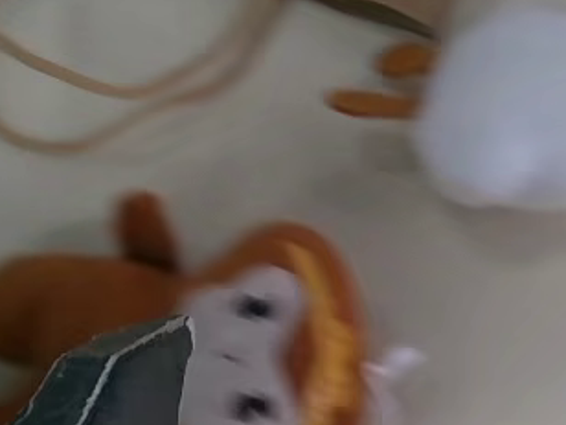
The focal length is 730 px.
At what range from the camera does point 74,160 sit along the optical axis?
0.237 meters

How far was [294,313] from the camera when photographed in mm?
167

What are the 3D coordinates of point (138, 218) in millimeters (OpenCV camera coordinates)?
(-37, 2, 194)

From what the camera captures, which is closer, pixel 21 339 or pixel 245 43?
pixel 21 339

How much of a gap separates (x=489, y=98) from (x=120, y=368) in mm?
152

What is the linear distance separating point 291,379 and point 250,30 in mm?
148

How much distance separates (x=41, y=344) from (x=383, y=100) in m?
0.118

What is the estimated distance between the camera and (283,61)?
0.260 meters

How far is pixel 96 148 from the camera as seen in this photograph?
0.240 meters

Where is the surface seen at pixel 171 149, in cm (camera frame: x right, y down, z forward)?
(-3.5, -2.0, 24.1)

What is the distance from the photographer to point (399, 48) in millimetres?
258

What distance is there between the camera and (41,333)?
17.8cm

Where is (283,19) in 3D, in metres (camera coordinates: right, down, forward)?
(0.001, -0.070, 0.270)

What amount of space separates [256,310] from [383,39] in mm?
138

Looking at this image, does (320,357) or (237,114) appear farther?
(237,114)

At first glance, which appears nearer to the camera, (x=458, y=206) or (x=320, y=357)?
(x=320, y=357)

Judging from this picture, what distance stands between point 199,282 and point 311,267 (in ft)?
0.089

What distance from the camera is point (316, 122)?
0.248 metres

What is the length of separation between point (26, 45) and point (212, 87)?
0.064 m

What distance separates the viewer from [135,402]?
0.268 feet

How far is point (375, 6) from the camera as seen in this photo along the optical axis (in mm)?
274
